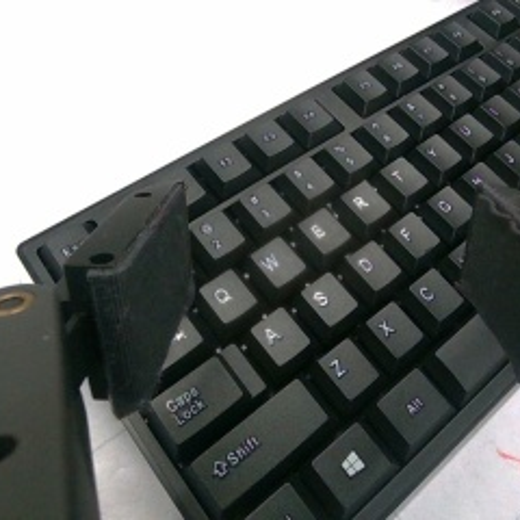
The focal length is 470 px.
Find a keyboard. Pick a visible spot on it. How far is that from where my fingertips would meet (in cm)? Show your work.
Where the fingertips would meet: at (317, 239), depth ≈ 10.8 cm
Keyboard: at (336, 371), depth ≈ 13.2 cm
Ahead = object depth - fingertip depth = 13.2 - 10.8 = 2.4 cm
Right of the fingertips ≈ 0.6 cm
Down from the fingertips ≈ 3.6 cm
Distance = √(ahead² + right² + down²) = √(2.4² + 0.6² + 3.6²) = 4.4 cm
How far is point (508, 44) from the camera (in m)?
0.204
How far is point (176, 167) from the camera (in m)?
0.161
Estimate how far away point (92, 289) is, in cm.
7.4
